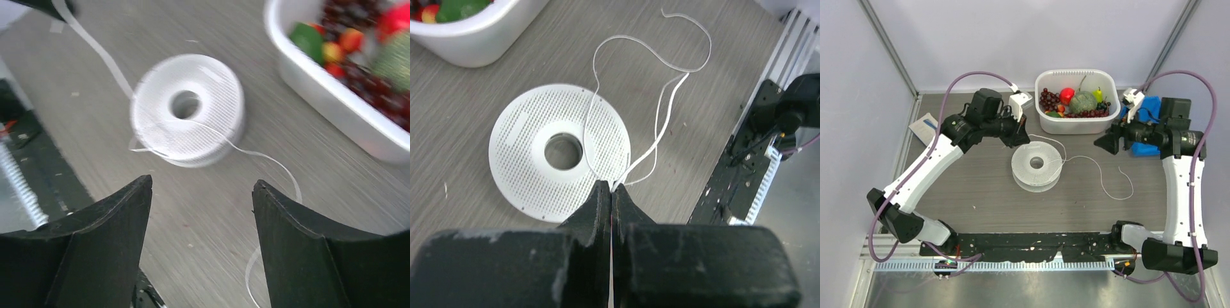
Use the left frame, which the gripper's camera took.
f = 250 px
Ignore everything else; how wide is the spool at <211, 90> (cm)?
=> Approx. 20.5 centimeters
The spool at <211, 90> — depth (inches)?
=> Approx. 17.1 inches
